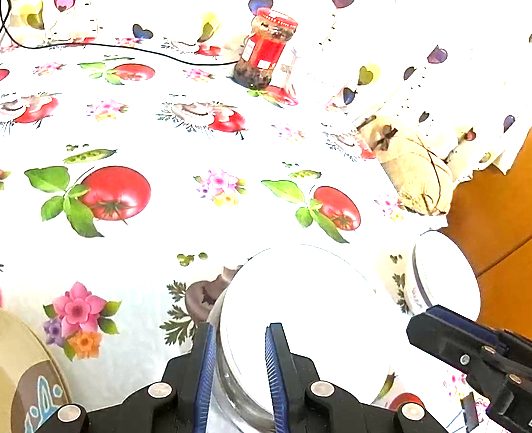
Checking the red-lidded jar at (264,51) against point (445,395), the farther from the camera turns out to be the red-lidded jar at (264,51).
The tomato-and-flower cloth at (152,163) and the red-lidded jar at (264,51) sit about 26.7 cm from each other.
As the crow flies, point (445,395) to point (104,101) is 54.0 cm.
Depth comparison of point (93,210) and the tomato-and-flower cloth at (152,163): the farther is the tomato-and-flower cloth at (152,163).
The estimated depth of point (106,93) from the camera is 33.3 cm.
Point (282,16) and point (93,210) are 38.4 cm apart.
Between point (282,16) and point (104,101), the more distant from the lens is point (282,16).
